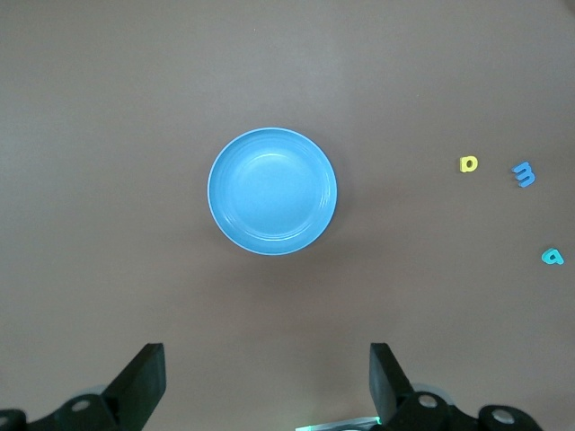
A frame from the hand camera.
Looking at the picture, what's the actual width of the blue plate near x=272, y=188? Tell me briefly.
0.195 metres wide.
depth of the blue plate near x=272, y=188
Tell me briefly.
0.545 metres.
